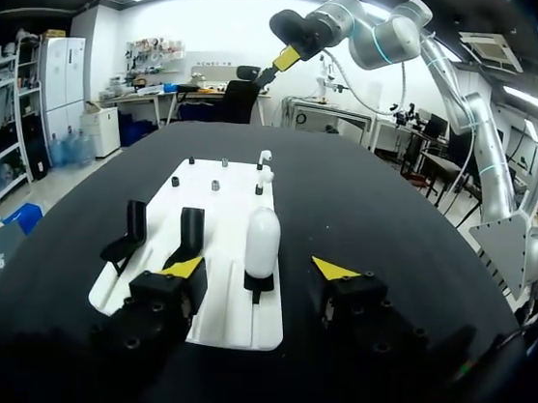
### Tell me how far into the scene the white case sits, measured from the camera. Give it in inches. Number only.
5.1

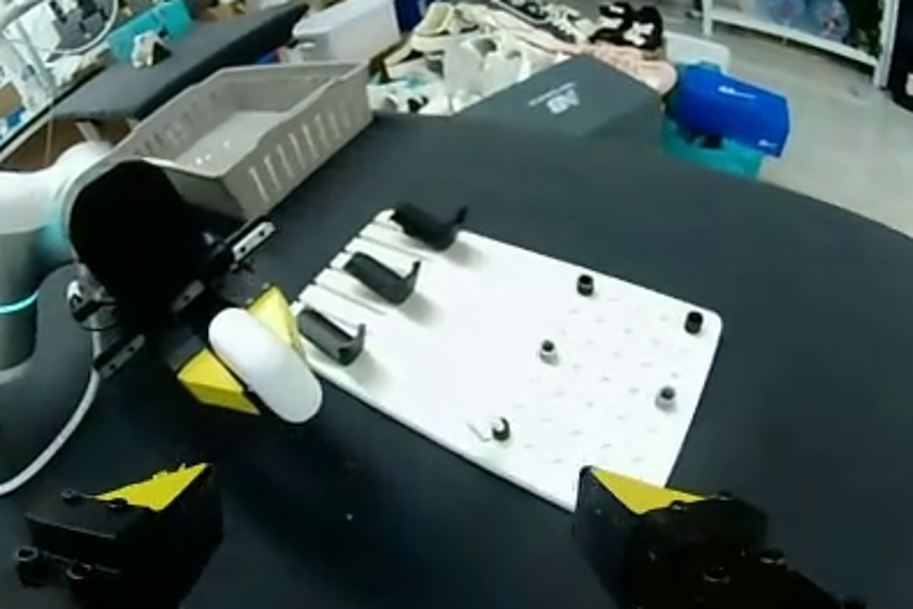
### Tell me how far into the scene the case sits, measured from the camera. Give it in inches. Number only.
7.2

